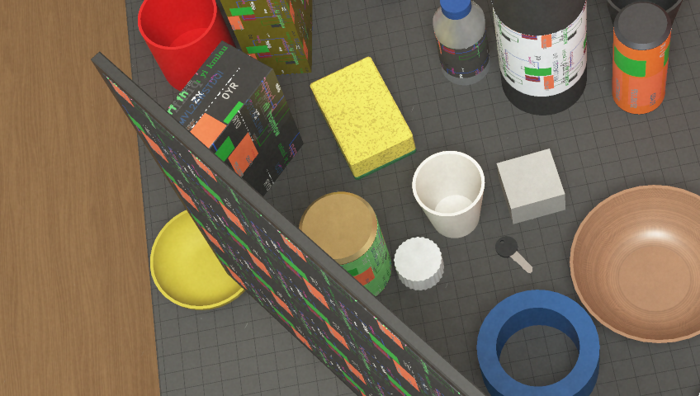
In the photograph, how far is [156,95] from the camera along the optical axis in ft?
4.913

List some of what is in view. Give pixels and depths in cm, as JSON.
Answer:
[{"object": "box", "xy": [240, 115], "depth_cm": 129.5}, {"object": "block", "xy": [531, 186], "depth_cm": 134.1}]

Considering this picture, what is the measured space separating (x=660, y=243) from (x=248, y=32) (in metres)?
0.462

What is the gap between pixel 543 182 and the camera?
1.340m

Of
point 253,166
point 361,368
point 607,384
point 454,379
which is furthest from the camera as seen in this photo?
point 253,166

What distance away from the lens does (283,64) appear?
1.463 metres

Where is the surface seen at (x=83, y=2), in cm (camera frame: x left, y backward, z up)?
(51.6, -267.5, 37.9)

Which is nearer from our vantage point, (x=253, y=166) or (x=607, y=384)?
(x=607, y=384)

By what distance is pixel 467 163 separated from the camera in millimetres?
1328

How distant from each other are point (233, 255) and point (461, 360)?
12.34 inches

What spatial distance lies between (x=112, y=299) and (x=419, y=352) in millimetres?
1678

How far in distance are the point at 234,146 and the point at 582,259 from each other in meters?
0.348

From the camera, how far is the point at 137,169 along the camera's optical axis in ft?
8.193

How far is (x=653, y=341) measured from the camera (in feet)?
4.092

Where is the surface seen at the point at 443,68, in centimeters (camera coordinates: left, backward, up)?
(-9.7, -143.5, 13.4)

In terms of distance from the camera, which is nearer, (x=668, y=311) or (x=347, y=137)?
(x=668, y=311)

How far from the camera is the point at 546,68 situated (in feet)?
4.352

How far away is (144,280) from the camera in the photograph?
240.0 centimetres
